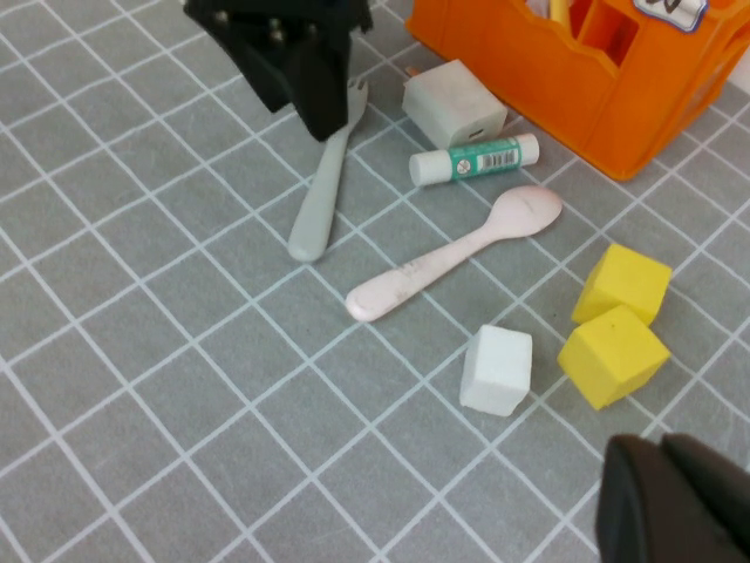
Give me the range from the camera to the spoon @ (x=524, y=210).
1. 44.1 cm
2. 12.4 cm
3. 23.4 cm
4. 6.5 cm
1
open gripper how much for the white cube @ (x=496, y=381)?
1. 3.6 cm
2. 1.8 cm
1
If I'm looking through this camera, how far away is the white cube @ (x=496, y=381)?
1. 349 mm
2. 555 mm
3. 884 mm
1
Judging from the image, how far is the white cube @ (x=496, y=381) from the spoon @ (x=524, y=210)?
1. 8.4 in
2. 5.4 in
2
